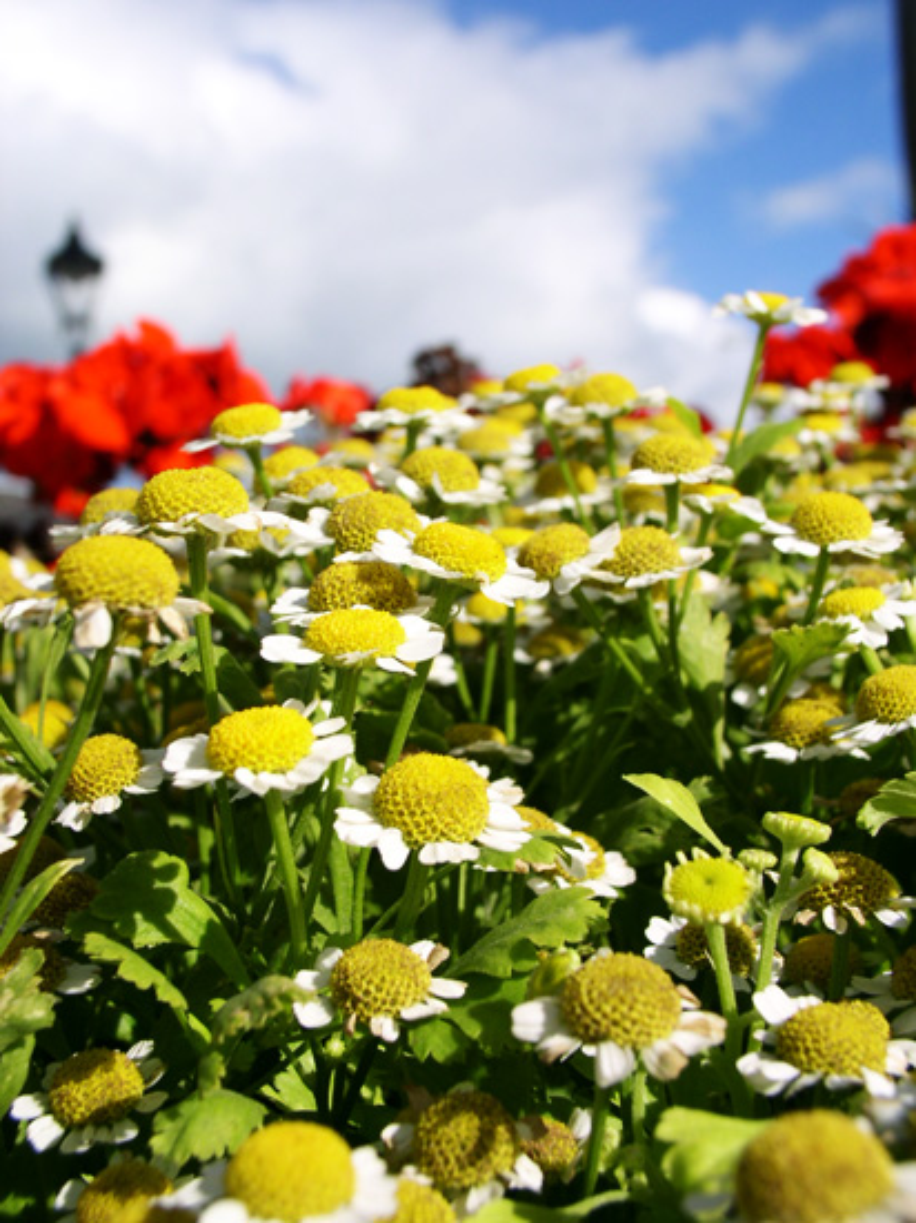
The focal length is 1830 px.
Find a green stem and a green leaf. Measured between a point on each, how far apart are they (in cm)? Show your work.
Green stem: at (287, 875), depth ≈ 18.8 cm
Green leaf: at (163, 910), depth ≈ 19.3 cm
Difference across the image ≈ 1.4 cm
Depth difference = 19.3 − 18.8 = 0.5 cm
Total distance = √(difference across the image² + depth difference²) = √(1.4² + 0.5²) = 1.5 cm
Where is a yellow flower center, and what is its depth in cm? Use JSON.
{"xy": [116, 574], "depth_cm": 18.4}
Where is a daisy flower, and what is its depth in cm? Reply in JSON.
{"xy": [619, 1019], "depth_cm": 16.7}
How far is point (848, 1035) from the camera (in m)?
0.17
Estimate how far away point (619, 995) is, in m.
0.17
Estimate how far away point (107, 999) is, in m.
0.21
